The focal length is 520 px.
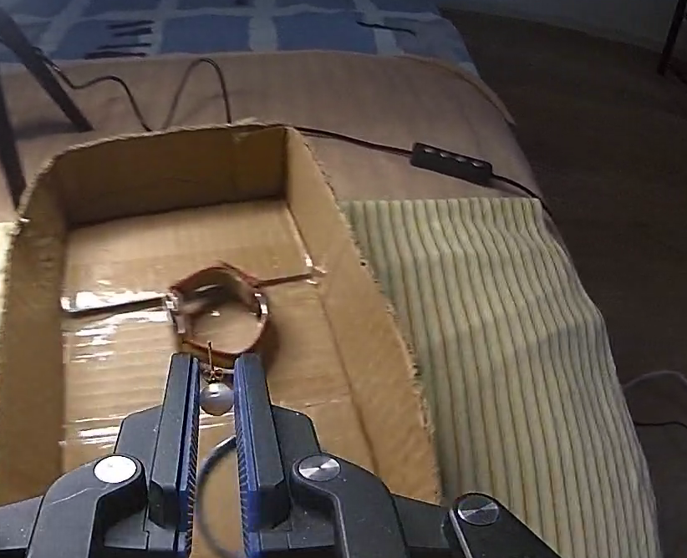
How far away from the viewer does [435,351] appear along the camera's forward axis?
296mm

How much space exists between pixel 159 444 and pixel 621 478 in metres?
0.288

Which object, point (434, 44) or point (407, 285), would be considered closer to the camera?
point (407, 285)

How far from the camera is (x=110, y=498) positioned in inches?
2.70

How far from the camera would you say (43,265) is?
26.3 cm

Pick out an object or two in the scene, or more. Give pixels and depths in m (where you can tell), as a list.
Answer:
- cardboard box (33, 266): 0.250 m
- single grey bead pendant (216, 398)
- striped mat (477, 283): 0.330 m
- reddish-brown bracelet (223, 303)

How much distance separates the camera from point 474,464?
258 mm

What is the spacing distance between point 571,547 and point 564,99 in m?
1.263

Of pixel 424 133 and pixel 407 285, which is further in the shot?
pixel 424 133

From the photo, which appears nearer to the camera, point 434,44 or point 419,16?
point 434,44

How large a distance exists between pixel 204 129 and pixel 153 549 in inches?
11.18

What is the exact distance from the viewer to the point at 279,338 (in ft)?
0.943

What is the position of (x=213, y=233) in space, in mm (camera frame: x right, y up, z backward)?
(-85, 30, -328)

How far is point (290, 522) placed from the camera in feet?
0.246

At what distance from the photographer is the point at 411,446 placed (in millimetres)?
214

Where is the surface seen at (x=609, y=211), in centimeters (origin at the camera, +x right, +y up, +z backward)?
(56.3, 12.3, -96.4)

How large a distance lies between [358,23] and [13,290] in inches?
22.01

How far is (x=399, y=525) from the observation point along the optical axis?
70mm
